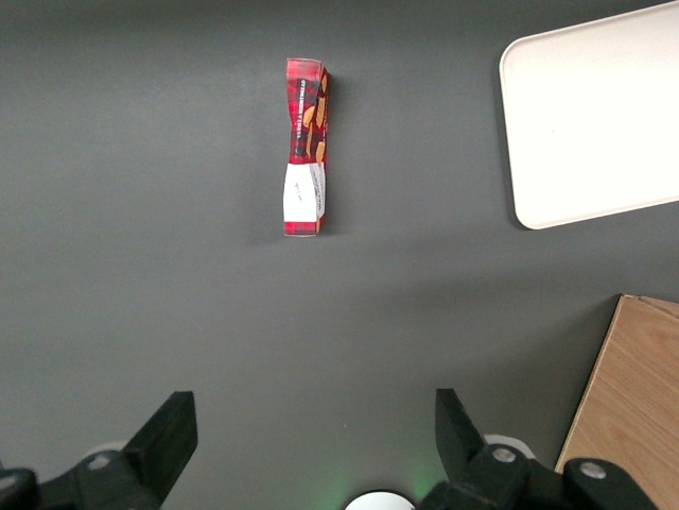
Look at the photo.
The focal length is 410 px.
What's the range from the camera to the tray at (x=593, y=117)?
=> 22.5 inches.
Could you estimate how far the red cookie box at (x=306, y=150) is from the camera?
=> 19.7 inches.
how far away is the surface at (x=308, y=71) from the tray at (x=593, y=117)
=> 15.9 inches.
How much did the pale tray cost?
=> I can't tell the tray's price from the photo.
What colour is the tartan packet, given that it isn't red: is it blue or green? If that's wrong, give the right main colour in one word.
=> Red
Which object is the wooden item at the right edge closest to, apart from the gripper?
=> The wooden item is next to the pale tray, which lies just beyond it on the same side.
